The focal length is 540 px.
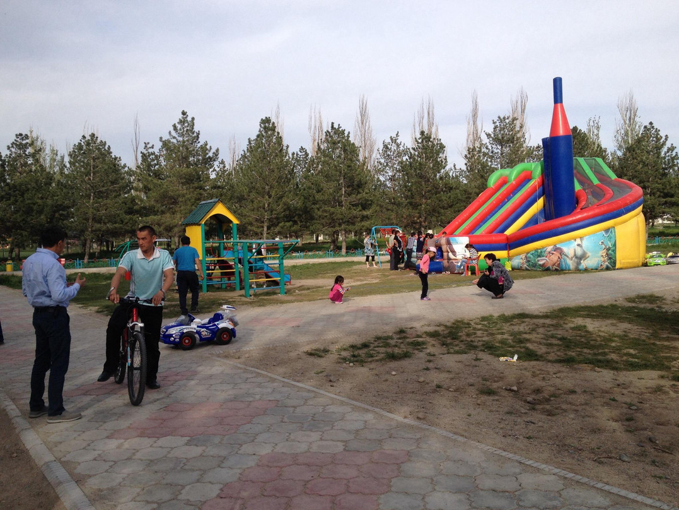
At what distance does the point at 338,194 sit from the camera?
40.8 meters

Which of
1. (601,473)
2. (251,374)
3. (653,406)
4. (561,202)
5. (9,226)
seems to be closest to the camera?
(601,473)

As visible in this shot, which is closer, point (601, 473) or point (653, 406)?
point (601, 473)

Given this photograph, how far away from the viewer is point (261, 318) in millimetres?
10907

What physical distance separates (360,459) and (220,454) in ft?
3.53

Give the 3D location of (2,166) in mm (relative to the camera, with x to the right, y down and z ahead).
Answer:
(-22129, -5823, 35358)

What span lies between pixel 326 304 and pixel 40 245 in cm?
820

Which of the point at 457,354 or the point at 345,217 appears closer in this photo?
the point at 457,354

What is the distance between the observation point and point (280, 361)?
7.24 m

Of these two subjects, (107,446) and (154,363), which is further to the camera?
(154,363)

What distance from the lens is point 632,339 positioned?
317 inches

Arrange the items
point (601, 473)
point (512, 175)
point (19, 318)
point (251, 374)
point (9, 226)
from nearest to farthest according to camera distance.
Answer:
point (601, 473), point (251, 374), point (19, 318), point (512, 175), point (9, 226)

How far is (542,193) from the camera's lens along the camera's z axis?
22.8 meters

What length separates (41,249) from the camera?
5.07 metres

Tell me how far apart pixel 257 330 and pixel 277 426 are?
4.92m

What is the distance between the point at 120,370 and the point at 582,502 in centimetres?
495

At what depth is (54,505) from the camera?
11.3ft

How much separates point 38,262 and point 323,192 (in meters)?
35.4

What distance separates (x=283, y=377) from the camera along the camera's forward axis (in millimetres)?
6497

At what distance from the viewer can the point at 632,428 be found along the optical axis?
4.61m

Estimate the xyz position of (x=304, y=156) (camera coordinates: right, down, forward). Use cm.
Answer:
(-360, -1024, 5581)

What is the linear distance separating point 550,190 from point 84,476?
20410mm

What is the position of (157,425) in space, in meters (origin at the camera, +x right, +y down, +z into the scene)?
(-1.63, 1.52, 4.80)
